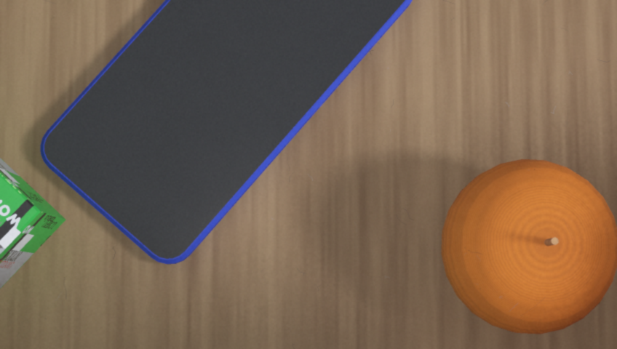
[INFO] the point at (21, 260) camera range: 0.42 m
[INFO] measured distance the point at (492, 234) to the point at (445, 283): 0.06 m
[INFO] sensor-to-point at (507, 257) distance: 0.37 m
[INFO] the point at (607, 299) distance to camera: 0.43 m
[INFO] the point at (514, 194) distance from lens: 0.38 m
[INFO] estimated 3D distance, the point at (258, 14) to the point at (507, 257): 0.14 m
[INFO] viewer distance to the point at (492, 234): 0.38 m
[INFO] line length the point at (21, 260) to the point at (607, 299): 0.23 m
